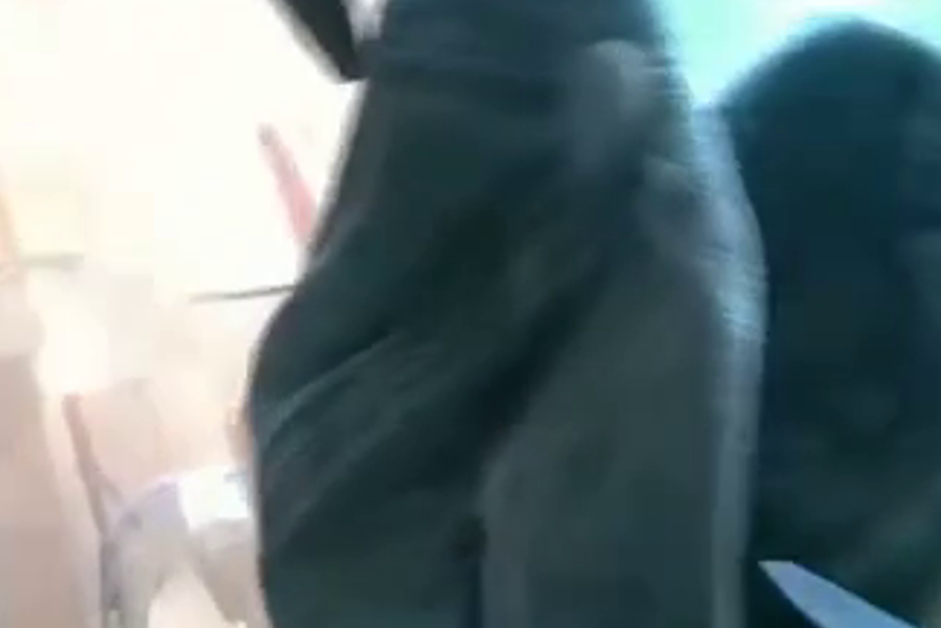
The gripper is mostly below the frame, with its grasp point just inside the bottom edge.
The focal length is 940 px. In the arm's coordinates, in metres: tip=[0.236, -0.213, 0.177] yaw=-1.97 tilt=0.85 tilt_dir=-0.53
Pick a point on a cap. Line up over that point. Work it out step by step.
Cap: pixel (596, 582)
Spot straight below the gripper: (629, 600)
Offset right in the picture: about -0.006 m
Offset up in the picture: about -0.001 m
Picture right, in the arm's axes = (cos(yaw), sin(yaw)) = (cos(-1.97), sin(-1.97)) = (-0.389, -0.921)
Picture up, in the arm's axes = (-sin(yaw), cos(yaw)) = (0.921, -0.389)
Move = offset right * picture right + offset up * picture up = -0.006 * (-0.389, -0.921) + (-0.001) * (0.921, -0.389) = (0.001, 0.006) m
Target = tip + move = (0.236, -0.213) + (0.001, 0.006) = (0.237, -0.207) m
Distance to move = sqrt(0.001^2 + 0.006^2) = 0.006 m
Lined up already (within 0.02 m)? 0.006 < 0.02, so yes
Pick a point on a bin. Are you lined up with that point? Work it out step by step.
Bin: pixel (4, 521)
Spot straight below the gripper: (629, 600)
Offset right in the picture: about -0.149 m
Offset up in the picture: about 0.075 m
Picture right, in the arm's axes = (cos(yaw), sin(yaw)) = (cos(-1.97), sin(-1.97)) = (-0.389, -0.921)
Picture up, in the arm's axes = (-sin(yaw), cos(yaw)) = (0.921, -0.389)
Move = offset right * picture right + offset up * picture up = -0.149 * (-0.389, -0.921) + 0.075 * (0.921, -0.389) = (0.127, 0.108) m
Target = tip + move = (0.236, -0.213) + (0.127, 0.108) = (0.363, -0.105) m
Distance to move = sqrt(0.127^2 + 0.108^2) = 0.167 m
Lined up (within 0.02 m)? 0.167 >= 0.02, so no
